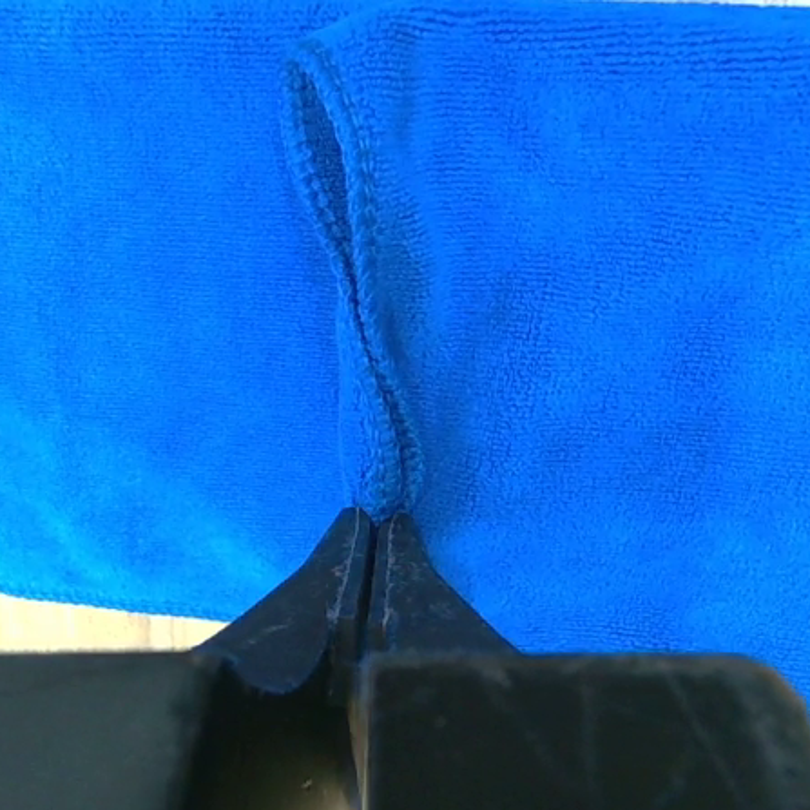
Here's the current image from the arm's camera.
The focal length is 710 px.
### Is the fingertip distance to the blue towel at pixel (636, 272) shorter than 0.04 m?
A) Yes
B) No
B) No

